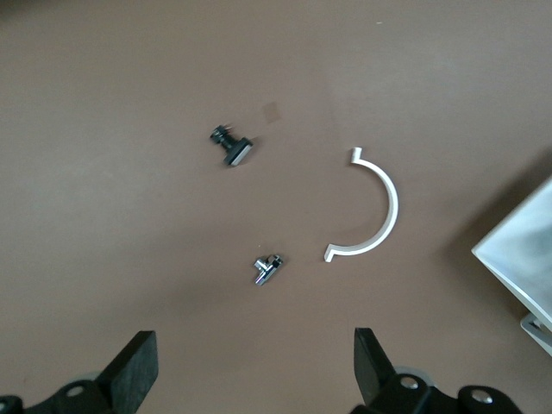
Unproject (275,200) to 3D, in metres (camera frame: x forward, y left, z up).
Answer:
(0.559, 0.005, 0.017)

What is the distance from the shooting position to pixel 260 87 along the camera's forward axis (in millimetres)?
531

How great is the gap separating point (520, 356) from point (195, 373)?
0.586m

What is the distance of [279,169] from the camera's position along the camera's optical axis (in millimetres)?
551

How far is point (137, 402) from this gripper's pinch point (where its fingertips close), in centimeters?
5.9

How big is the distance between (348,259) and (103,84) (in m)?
0.495

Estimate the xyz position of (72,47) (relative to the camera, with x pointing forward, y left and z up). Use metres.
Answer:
(0.531, 0.332, 0.263)

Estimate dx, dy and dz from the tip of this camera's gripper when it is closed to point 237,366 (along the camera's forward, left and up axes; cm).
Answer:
(44.7, 6.5, -22.3)

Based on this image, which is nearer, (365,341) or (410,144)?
(365,341)

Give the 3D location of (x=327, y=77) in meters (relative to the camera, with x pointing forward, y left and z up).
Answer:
(0.525, -0.077, 0.210)

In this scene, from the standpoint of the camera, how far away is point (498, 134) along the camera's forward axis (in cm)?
53.0

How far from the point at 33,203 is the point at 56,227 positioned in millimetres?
55

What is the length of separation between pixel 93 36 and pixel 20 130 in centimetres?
20.1

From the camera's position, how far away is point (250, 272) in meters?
0.581

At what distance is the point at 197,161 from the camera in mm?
554

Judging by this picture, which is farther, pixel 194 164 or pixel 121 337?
pixel 121 337

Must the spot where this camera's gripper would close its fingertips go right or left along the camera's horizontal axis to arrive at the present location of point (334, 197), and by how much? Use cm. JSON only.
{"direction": "right", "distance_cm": 10.2}

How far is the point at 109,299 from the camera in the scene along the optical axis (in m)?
0.599

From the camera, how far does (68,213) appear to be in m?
0.576

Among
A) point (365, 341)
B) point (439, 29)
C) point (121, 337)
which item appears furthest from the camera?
point (121, 337)

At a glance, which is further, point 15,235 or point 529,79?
point 15,235

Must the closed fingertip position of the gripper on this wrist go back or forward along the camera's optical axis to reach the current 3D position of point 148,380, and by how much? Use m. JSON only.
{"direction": "back", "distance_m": 0.025}

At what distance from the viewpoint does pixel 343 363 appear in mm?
603

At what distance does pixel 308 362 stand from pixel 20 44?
72.1 centimetres

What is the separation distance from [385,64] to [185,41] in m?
0.315

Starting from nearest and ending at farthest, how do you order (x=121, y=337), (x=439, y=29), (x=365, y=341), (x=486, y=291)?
(x=365, y=341)
(x=439, y=29)
(x=486, y=291)
(x=121, y=337)

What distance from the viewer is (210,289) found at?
1.932 ft
